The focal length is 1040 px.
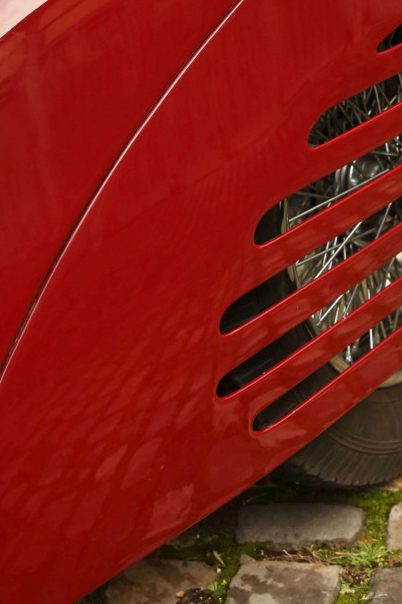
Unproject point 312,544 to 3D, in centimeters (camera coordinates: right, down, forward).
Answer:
(21, 45, 197)

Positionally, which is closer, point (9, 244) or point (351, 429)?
point (9, 244)

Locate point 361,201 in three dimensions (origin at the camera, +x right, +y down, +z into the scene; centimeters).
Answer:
(25, -16, 161)

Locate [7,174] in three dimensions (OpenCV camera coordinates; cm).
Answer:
(-23, -15, 121)

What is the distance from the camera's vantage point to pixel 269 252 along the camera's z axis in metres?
1.47

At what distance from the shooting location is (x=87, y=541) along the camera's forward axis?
1.41 meters

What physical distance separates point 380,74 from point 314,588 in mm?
899

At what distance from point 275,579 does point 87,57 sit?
1.06 metres

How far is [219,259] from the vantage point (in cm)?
141

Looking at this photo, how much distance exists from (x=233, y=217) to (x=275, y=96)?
0.18 metres

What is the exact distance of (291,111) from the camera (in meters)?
1.45

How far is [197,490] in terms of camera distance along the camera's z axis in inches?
59.4

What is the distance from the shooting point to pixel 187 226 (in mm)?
1361

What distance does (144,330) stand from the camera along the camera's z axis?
1.36 m

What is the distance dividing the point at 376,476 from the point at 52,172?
3.48 feet

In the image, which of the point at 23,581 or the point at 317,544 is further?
the point at 317,544

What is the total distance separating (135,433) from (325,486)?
0.69 metres

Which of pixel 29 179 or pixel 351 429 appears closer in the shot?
pixel 29 179

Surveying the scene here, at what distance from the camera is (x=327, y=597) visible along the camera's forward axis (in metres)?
1.82

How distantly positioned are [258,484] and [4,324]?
1.04 m

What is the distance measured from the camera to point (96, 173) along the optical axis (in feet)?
4.15
